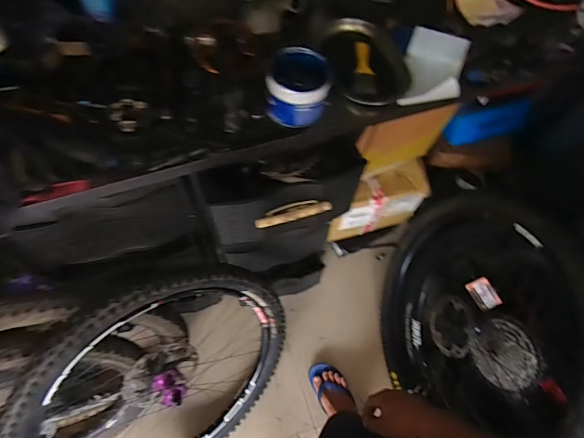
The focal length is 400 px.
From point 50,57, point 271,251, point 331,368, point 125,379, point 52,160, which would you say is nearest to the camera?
point 52,160

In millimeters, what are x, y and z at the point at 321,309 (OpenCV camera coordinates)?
(106, 322, 1430)

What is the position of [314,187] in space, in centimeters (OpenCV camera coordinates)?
(4.5, -6.4, 80.1)

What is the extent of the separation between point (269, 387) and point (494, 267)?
776mm

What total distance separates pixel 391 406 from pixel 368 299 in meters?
0.87

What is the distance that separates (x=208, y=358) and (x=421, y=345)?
0.68 m

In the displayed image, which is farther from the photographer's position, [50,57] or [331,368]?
[331,368]

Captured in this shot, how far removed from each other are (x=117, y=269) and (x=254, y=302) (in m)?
0.35

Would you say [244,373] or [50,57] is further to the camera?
[244,373]

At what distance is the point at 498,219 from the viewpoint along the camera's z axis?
1011 mm

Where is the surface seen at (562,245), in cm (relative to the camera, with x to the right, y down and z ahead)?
(56.3, 5.6, 83.8)

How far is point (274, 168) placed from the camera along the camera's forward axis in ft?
2.55

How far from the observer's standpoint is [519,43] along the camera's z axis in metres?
0.79

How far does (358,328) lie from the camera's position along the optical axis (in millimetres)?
1437

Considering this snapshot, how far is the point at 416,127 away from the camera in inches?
42.25

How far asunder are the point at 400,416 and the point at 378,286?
35.43 inches

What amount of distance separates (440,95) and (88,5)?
0.63 metres

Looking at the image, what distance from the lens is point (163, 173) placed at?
66.1cm

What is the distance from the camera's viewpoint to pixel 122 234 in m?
0.79

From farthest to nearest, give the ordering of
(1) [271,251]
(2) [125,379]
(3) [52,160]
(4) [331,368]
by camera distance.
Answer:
1. (4) [331,368]
2. (1) [271,251]
3. (2) [125,379]
4. (3) [52,160]

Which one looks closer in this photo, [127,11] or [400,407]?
[400,407]

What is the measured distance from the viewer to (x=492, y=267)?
1.11 m

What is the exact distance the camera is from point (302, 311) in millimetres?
1410
